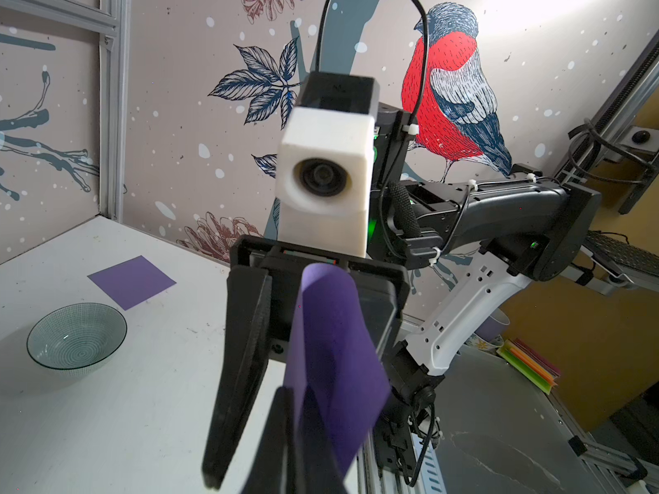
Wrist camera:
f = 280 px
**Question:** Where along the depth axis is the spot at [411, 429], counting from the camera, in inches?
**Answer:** 21.0

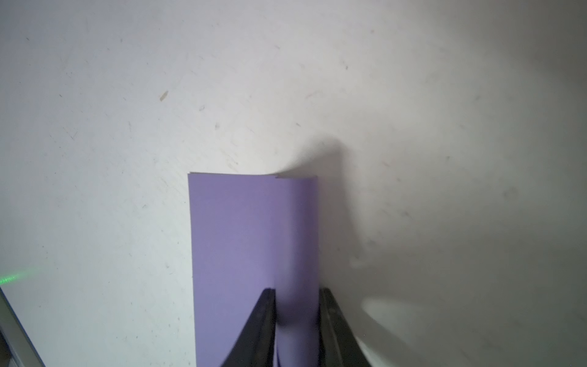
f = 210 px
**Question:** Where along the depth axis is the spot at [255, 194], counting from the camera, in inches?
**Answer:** 3.9

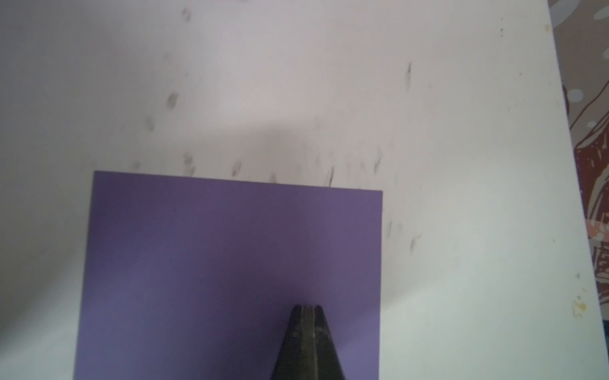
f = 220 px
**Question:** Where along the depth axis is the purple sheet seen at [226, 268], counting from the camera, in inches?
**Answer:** 3.3

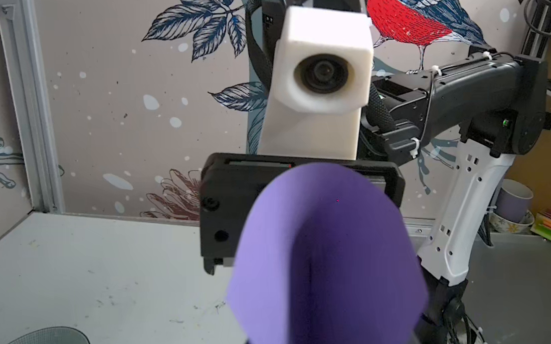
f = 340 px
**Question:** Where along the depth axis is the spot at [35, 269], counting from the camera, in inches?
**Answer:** 27.5

